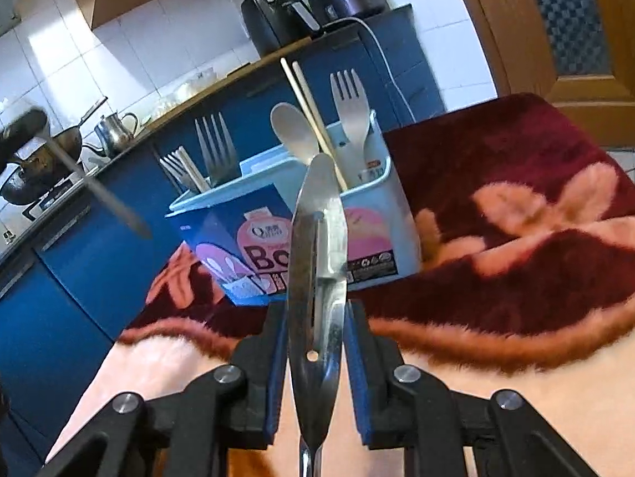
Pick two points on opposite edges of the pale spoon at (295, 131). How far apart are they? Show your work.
Actual size ≈ 2.8 cm
Edges: (281, 142), (309, 123)
Size in the image = √((309 − 281)² + (142 − 123)²) = 34 px
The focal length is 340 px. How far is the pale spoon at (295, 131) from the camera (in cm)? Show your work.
Distance = focal length × actual size / size in the image = 340 × 2.8 / 34 = 28.0 cm
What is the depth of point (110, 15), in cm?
95.0
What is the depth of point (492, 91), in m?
1.286
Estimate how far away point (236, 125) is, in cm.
86.9
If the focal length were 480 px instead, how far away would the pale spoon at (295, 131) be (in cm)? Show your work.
Distance = focal length × actual size / size in the image = 480 × 2.8 / 34 = 39.5 cm
